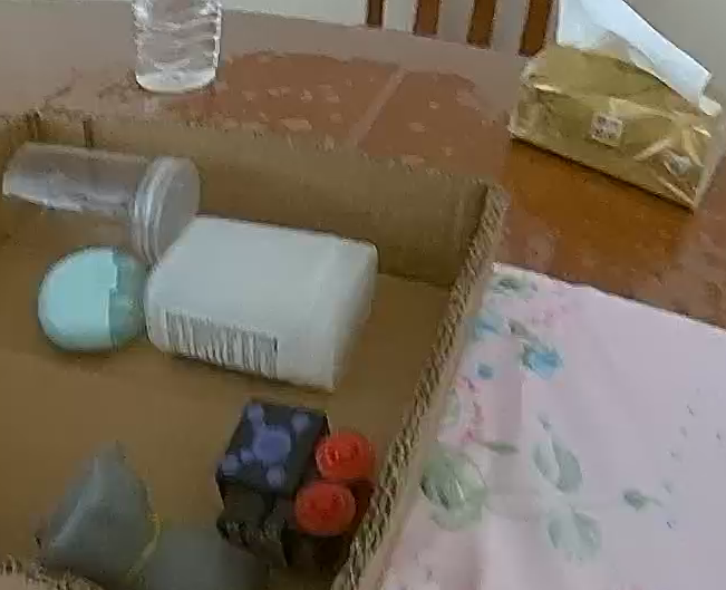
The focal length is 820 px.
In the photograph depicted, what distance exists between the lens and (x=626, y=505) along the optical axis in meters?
0.322

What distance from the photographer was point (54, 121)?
0.411 meters

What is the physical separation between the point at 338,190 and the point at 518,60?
1.128 ft

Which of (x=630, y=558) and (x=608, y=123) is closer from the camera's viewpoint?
(x=630, y=558)

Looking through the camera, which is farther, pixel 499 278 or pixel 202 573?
pixel 499 278

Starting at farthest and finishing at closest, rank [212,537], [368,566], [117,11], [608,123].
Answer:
[117,11]
[608,123]
[212,537]
[368,566]

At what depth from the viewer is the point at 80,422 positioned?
1.053ft

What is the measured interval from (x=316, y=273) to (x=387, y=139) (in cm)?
23.4

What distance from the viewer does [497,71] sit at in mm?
649

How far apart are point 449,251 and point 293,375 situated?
10.8 cm

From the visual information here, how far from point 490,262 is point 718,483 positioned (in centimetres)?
13.9

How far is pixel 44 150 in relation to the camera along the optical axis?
0.393m

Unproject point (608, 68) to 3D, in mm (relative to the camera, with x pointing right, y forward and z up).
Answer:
(158, 518, 154)

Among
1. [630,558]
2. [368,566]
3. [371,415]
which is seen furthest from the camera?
[371,415]

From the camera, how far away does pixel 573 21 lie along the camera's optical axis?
521mm

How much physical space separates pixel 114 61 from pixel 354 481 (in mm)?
482

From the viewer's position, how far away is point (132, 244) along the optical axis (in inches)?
15.00

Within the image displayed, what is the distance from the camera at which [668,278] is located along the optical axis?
0.452 meters

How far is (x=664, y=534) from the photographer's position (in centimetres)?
31.1

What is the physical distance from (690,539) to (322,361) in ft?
0.547

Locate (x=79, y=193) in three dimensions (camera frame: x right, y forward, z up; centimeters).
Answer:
(-13.6, 38.7, 5.3)

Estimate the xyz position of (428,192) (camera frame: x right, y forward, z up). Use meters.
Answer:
(0.030, 0.381, 0.048)
